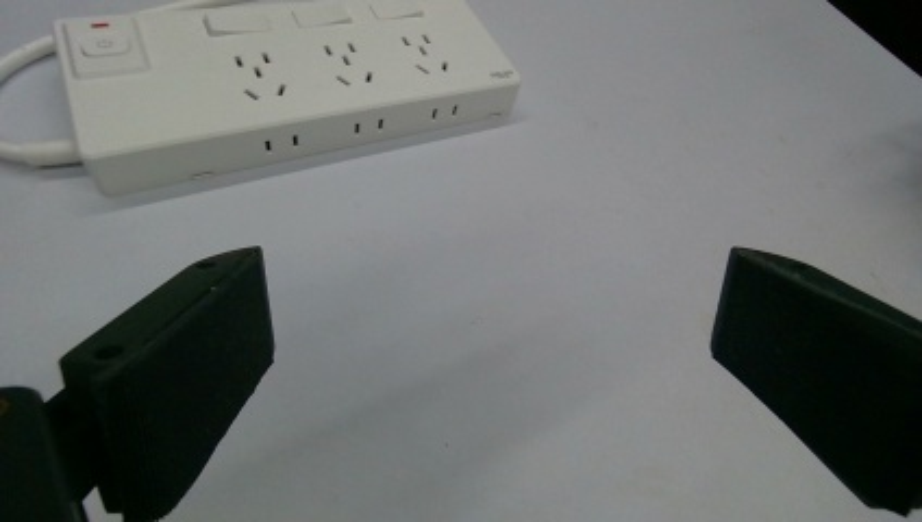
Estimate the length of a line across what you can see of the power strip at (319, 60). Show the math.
Actual size ≈ 20.7 cm
Opposite edges: (72, 111), (483, 28)
Size in the image = √((483 - 72)² + (111 - 28)²) = 419 px
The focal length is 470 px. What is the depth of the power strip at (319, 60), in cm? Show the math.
Depth = focal length · actual size / size in the image = 470 · 20.7 / 419 = 23.2 cm
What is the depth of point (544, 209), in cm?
25.1
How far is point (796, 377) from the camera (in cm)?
7.6
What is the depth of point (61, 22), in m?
0.210
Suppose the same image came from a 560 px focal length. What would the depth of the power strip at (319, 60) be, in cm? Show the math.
Depth = focal length · actual size / size in the image = 560 · 20.7 / 419 = 27.7 cm
